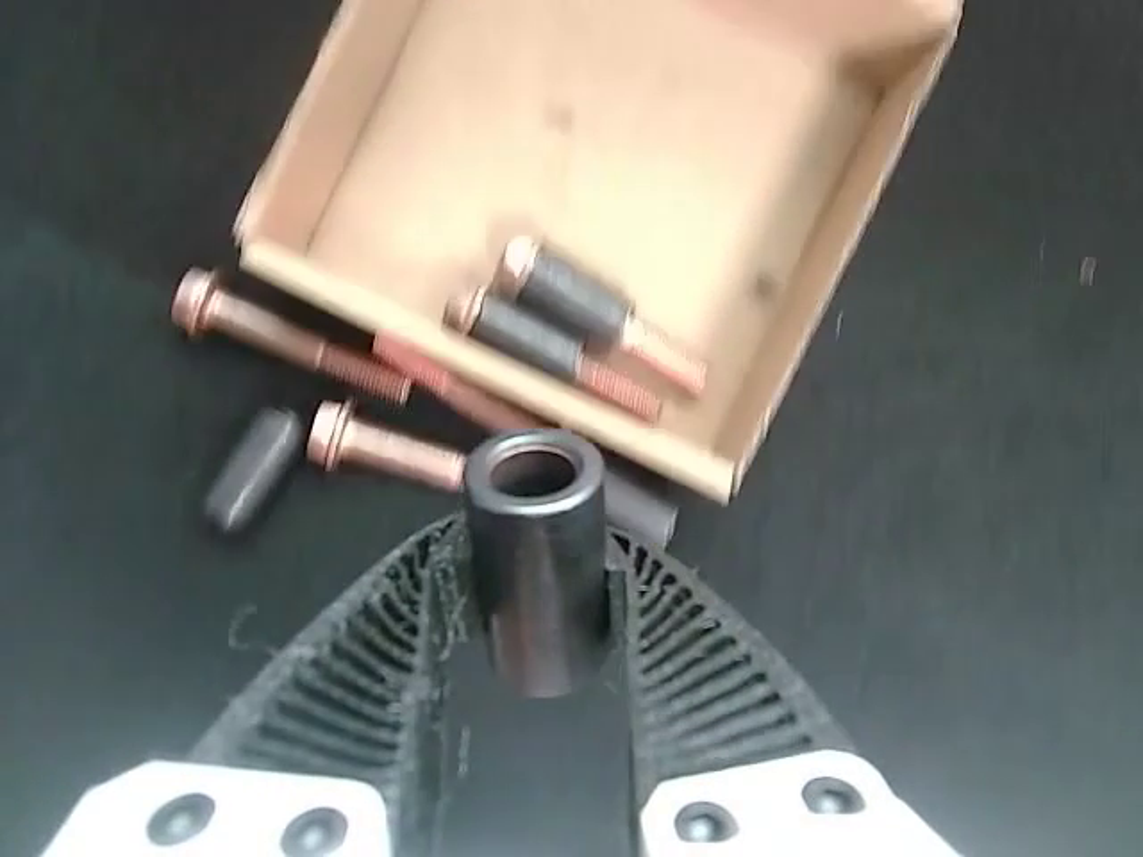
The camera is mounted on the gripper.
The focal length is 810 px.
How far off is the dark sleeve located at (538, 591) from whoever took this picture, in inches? 4.4 in
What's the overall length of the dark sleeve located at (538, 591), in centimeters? 4.1 cm
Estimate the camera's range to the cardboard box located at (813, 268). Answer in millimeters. 268 mm
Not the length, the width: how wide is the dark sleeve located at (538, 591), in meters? 0.019 m
